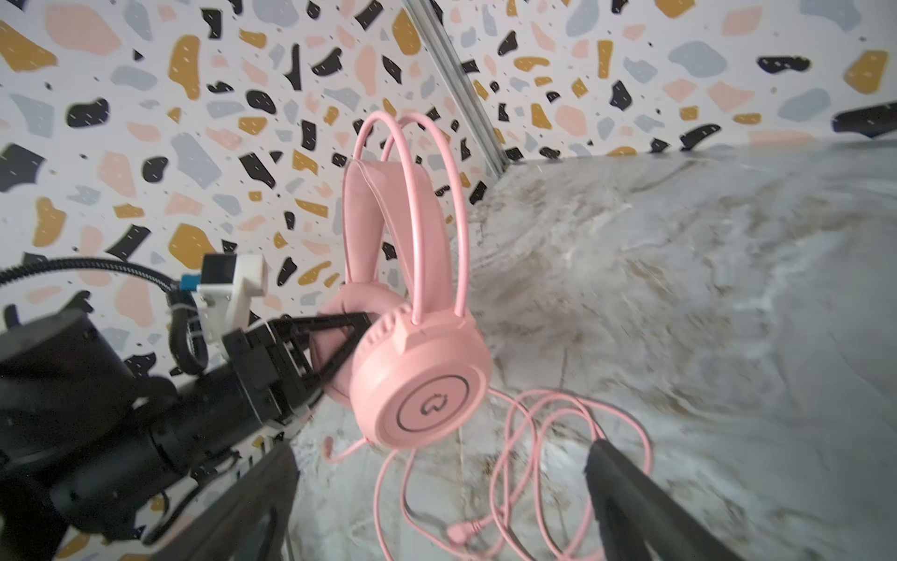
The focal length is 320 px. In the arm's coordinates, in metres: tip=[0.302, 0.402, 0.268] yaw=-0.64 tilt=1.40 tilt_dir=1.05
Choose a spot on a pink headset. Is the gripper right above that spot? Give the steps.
Pink headset: at (416, 388)
Where the gripper would land: below the picture
Error right in the picture ≈ -0.046 m
Error up in the picture ≈ 0.065 m
Picture right, in the arm's axes = (cos(yaw), sin(yaw)) = (cos(-0.64), sin(-0.64)) = (0.802, -0.597)
Picture up, in the arm's axes = (-sin(yaw), cos(yaw)) = (0.597, 0.802)
Move = error right × picture right + error up × picture up = -0.046 × (0.802, -0.597) + 0.065 × (0.597, 0.802) = (0.002, 0.080) m
Goal = tip + move = (0.302, 0.402) + (0.002, 0.080) = (0.304, 0.482) m
Distance to move = √(0.002² + 0.080²) = 0.080 m
Lined up (within 0.02 m)? 0.080 ≥ 0.02, so no
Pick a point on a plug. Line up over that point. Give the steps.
Plug: at (460, 531)
Where the gripper would land: below the picture
Error right in the picture ≈ -0.131 m
Error up in the picture ≈ 0.054 m
Picture right, in the arm's axes = (cos(yaw), sin(yaw)) = (cos(-0.64), sin(-0.64)) = (0.802, -0.597)
Picture up, in the arm's axes = (-sin(yaw), cos(yaw)) = (0.597, 0.802)
Move = error right × picture right + error up × picture up = -0.131 × (0.802, -0.597) + 0.054 × (0.597, 0.802) = (-0.073, 0.122) m
Goal = tip + move = (0.302, 0.402) + (-0.073, 0.122) = (0.229, 0.524) m
Distance to move = √((-0.073)² + 0.122²) = 0.142 m
Lined up already (within 0.02 m)? 0.142 ≥ 0.02, so no
